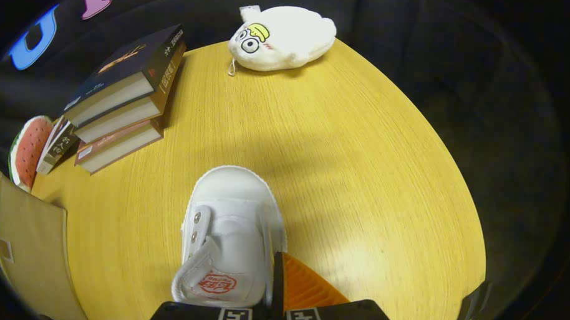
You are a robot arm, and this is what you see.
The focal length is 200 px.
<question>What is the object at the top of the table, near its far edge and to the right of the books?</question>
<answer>It is a white plush item with a cartoon face.</answer>
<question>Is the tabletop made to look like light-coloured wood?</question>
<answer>Yes, the tabletop has a light wood-grain look.</answer>
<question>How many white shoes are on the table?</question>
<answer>One white shoe.</answer>
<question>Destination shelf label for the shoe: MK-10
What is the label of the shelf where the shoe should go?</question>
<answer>MK-10</answer>
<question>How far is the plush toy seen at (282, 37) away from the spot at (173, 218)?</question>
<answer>32.0 centimetres.</answer>
